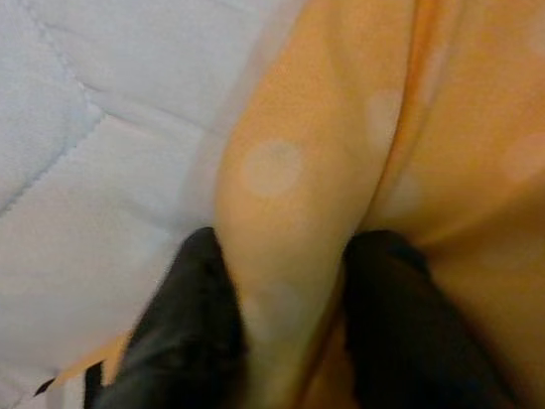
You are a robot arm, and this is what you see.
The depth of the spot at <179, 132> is 8.5 centimeters.
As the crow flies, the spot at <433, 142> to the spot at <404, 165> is 0.7 centimeters.
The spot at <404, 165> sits 8.5 centimeters from the camera.
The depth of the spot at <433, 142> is 8.4 centimeters.
